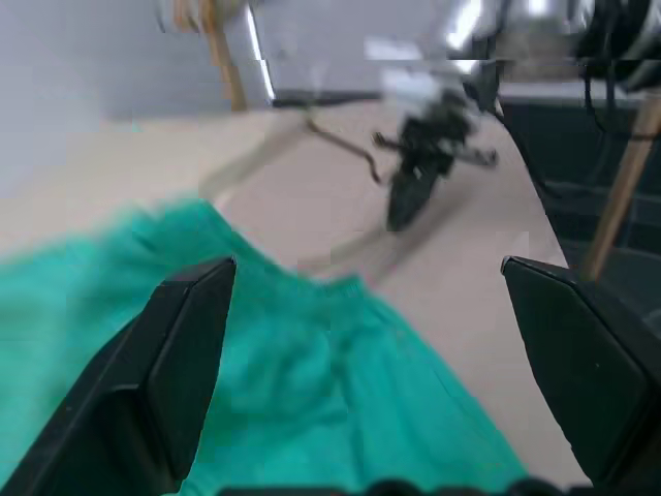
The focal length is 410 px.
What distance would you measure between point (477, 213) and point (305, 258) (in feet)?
0.62

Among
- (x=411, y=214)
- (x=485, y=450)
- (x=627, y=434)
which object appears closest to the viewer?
(x=627, y=434)

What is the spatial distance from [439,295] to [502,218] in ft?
0.44

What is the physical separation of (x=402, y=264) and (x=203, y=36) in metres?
0.56

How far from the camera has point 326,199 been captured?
0.49 meters

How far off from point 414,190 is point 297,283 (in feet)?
0.45

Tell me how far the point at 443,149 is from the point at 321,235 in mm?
158

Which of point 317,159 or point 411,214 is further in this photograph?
point 317,159

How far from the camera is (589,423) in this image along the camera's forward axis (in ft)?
0.23

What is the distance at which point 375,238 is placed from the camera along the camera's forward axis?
1.386 ft

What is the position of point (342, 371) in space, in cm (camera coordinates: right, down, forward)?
(1.1, 8.7, 28.9)

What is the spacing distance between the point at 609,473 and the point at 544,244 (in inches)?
14.14

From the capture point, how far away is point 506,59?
30.5cm

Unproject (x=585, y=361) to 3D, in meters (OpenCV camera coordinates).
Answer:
(0.047, 0.020, 0.073)

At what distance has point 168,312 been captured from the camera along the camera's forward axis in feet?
0.23

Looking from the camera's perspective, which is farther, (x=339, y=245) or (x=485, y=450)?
(x=339, y=245)

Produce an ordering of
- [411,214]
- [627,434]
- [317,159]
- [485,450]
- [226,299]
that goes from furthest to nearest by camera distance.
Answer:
[317,159]
[411,214]
[485,450]
[226,299]
[627,434]

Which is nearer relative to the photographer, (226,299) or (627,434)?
(627,434)

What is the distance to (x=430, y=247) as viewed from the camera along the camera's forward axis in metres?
0.40

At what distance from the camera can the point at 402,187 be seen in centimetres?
36.8

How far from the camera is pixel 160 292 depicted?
0.249 ft

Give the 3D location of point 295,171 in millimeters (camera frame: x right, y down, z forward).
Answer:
(-43, -109, 565)

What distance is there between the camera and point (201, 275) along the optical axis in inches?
3.25
